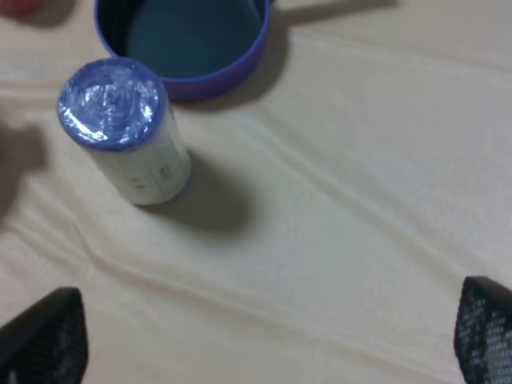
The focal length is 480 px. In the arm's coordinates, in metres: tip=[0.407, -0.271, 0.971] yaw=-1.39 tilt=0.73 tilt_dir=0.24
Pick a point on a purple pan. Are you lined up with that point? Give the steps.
Purple pan: pixel (113, 20)
Spot straight below the gripper: (280, 349)
Offset right in the picture ≈ -0.132 m
Offset up in the picture ≈ 0.265 m
Picture right, in the arm's axes = (cos(yaw), sin(yaw)) = (cos(-1.39), sin(-1.39)) = (0.180, -0.984)
Picture up, in the arm's axes = (-sin(yaw), cos(yaw)) = (0.984, 0.180)
Move = offset right · picture right + offset up · picture up = -0.132 · (0.180, -0.984) + 0.265 · (0.984, 0.180) = (0.237, 0.178) m
Goal = tip + move = (0.407, -0.271) + (0.237, 0.178) = (0.644, -0.093) m
Distance to move = √(0.237² + 0.178²) = 0.296 m
Lined up (within 0.02 m)? 0.296 ≥ 0.02, so no
